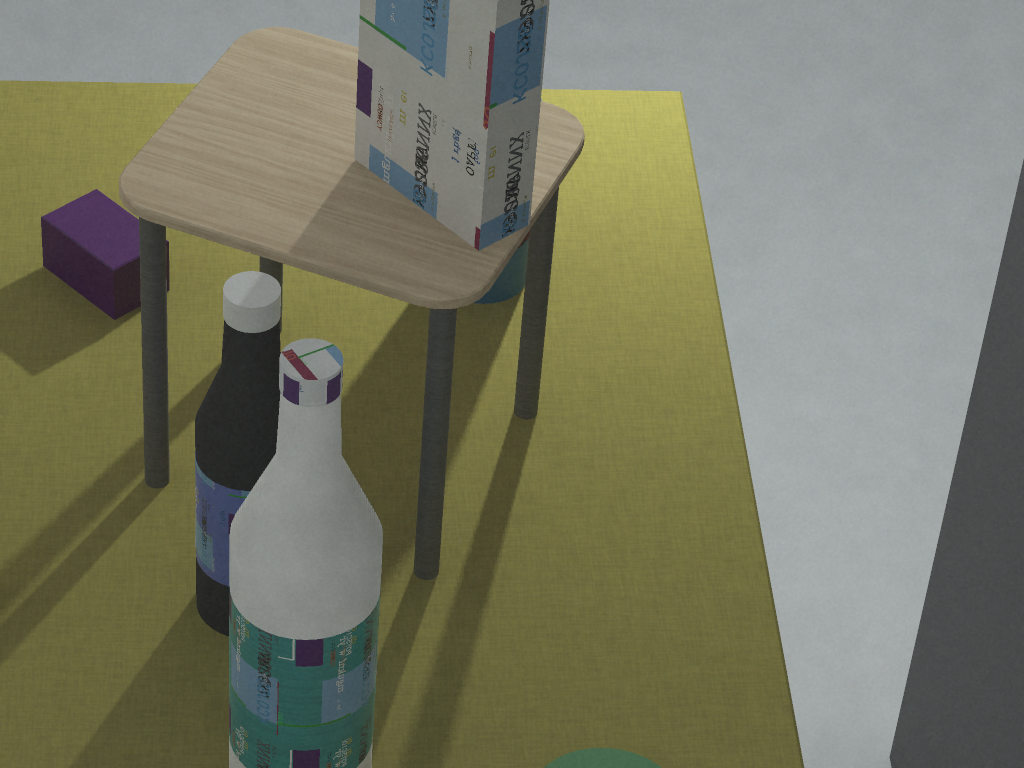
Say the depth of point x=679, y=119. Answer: About 2.07 m.
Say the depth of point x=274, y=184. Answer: About 1.62 m.
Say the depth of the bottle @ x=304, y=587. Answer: About 1.44 m.
